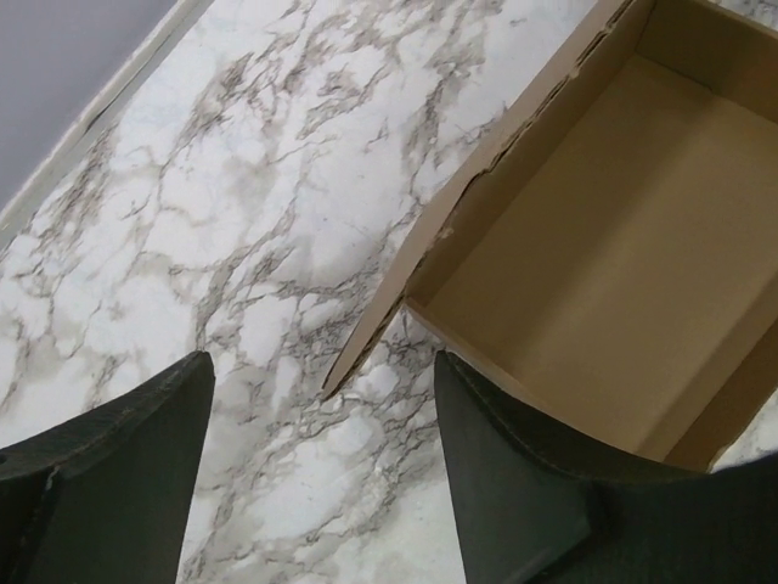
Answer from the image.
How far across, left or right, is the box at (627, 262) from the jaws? right by 7.8 in
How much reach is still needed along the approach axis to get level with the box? roughly 6.4 in
